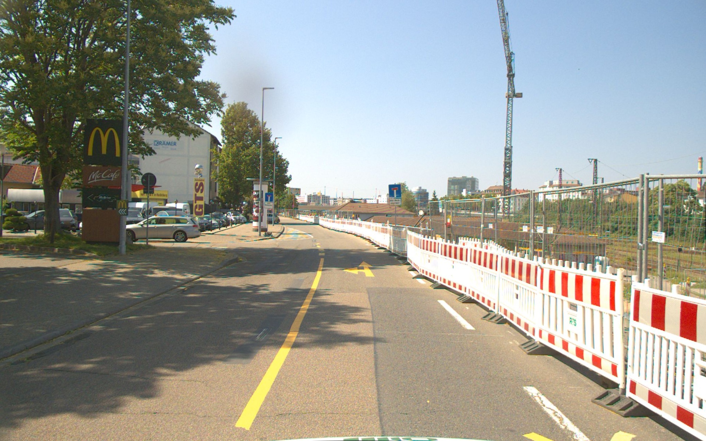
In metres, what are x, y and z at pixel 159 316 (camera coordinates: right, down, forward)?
(-3.18, 1.51, 9.44)

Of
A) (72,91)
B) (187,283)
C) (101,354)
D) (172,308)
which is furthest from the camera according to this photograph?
(72,91)

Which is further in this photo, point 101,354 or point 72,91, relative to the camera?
point 72,91

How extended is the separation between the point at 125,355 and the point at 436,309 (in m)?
5.33

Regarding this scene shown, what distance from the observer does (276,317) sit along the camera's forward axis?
367 inches

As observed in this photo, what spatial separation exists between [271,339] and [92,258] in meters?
12.8

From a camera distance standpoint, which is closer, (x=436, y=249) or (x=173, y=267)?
(x=436, y=249)

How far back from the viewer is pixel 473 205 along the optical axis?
1385 cm

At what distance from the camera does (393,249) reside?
2429cm

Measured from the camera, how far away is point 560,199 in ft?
27.8

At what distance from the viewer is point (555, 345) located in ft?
22.2

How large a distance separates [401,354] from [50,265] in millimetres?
12619

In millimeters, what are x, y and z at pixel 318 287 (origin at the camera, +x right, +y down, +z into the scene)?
(-909, 1536, 13522)

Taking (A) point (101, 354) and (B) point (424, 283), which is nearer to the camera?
(A) point (101, 354)

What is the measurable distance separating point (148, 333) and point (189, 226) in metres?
26.9

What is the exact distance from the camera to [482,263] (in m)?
10.6

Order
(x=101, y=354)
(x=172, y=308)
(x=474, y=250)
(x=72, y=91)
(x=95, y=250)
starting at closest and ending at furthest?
1. (x=101, y=354)
2. (x=172, y=308)
3. (x=474, y=250)
4. (x=95, y=250)
5. (x=72, y=91)

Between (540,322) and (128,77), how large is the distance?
17.2 metres

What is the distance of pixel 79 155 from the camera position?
21.6 m

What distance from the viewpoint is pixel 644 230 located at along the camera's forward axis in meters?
5.81

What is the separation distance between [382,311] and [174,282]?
6.27 metres

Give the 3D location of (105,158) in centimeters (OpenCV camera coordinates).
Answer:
(-904, -200, 2118)

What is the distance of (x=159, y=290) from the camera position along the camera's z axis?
12572 mm
